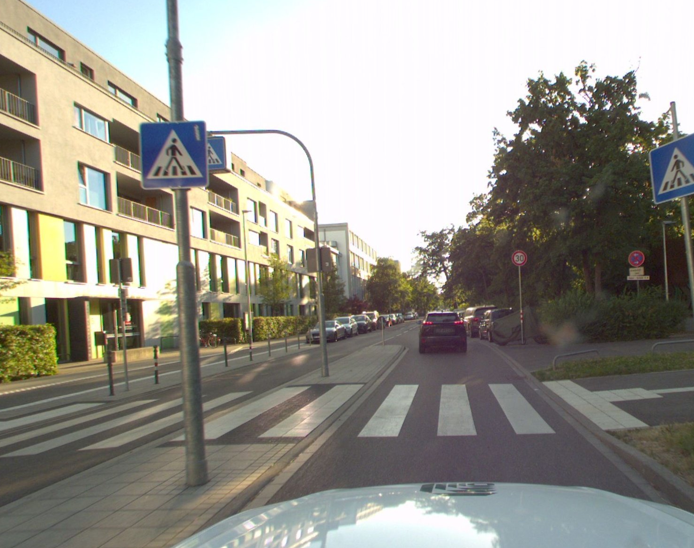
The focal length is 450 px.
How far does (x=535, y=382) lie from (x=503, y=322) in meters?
9.21

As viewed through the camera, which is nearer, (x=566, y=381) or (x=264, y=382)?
(x=566, y=381)

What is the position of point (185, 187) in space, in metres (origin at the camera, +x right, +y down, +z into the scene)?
(-1.38, -0.76, 4.66)

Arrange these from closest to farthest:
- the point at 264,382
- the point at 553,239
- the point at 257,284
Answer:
the point at 264,382 < the point at 553,239 < the point at 257,284

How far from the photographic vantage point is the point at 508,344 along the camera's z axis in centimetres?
1758

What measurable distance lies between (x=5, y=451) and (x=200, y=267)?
29668 mm

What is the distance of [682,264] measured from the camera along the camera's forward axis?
37023mm

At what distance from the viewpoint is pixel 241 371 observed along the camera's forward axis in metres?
15.6

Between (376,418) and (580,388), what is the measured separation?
155 inches

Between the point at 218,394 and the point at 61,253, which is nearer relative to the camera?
the point at 218,394

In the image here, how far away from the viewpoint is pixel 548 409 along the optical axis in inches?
252

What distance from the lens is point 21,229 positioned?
23.0m

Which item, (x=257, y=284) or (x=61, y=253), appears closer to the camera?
(x=61, y=253)

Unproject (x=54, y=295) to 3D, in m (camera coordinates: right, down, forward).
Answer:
(-12.58, 1.10, 24.02)

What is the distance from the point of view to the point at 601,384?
25.2 feet

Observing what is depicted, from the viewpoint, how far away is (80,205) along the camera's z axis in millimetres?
25974

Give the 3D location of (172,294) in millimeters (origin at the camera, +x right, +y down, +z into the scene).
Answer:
(-10585, 1464, 32533)

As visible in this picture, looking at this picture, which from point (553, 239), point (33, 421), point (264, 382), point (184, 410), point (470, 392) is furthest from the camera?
point (553, 239)

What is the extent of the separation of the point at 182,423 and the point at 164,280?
26.0 m

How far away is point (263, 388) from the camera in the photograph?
10.7 meters

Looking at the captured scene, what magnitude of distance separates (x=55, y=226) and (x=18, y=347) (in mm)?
9312

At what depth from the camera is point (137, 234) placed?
29.8 metres

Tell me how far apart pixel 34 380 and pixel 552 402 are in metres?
16.6
